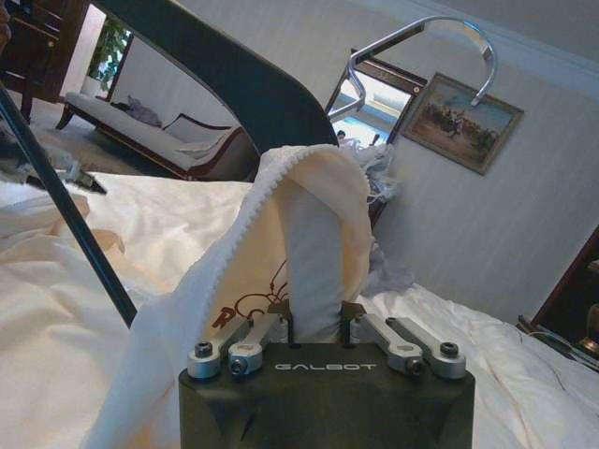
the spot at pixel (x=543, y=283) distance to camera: 3.13m
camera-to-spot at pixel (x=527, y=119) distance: 3.08m
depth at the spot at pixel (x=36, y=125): 3.26m
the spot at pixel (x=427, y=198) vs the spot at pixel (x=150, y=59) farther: the spot at pixel (x=150, y=59)
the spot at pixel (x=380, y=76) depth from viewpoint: 3.31m
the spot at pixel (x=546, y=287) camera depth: 3.13m
